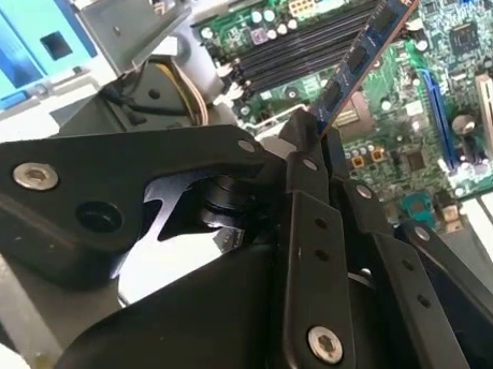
- How much is the width of the small square chip at (465, 34) (millimetres)? Number only.
= 22
